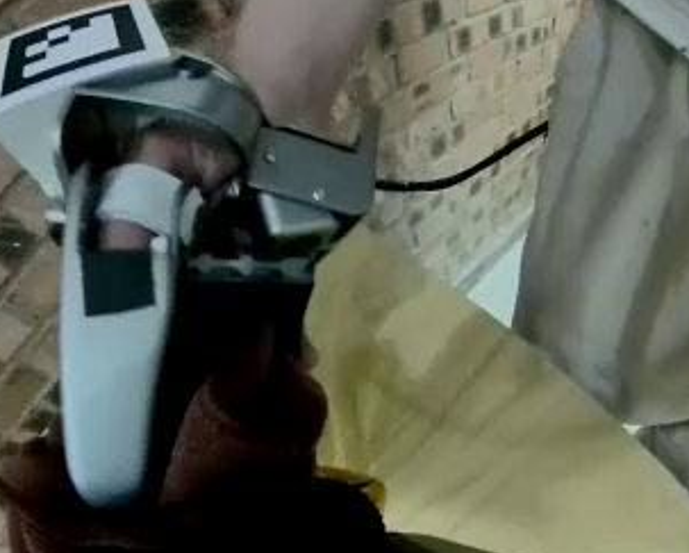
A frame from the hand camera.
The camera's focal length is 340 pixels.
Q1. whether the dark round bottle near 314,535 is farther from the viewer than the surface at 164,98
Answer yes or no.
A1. no

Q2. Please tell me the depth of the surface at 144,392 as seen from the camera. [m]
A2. 0.09 metres

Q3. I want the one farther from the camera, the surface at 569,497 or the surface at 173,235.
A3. the surface at 569,497

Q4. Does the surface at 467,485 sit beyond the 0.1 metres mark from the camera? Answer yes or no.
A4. yes

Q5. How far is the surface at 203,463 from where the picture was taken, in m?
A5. 0.08 metres

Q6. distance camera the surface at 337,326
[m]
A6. 0.34 metres

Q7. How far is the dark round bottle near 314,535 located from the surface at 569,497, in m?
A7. 0.26 metres

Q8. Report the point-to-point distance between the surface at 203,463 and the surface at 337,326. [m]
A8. 0.26 metres

